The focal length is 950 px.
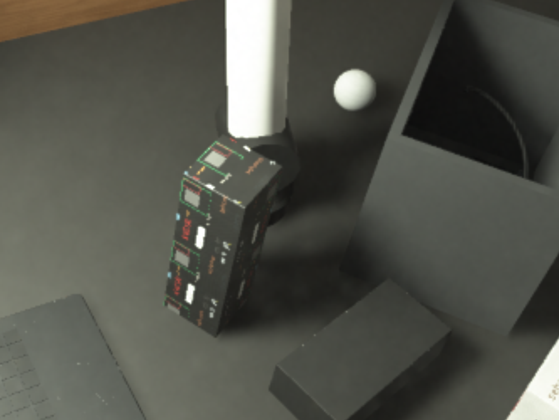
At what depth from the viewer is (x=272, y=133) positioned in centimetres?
107.7

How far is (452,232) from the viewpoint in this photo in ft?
3.43

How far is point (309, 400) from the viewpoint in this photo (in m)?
0.97

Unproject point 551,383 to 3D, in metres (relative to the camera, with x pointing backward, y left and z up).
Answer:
(-0.999, -0.268, -0.172)

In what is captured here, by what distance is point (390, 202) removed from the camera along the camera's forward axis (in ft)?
3.43

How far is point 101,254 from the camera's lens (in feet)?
3.60

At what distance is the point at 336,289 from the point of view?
1.13 meters

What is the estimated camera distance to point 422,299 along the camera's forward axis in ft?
3.72

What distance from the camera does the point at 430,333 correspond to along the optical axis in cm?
104.5

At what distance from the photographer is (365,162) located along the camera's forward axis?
127.8 centimetres
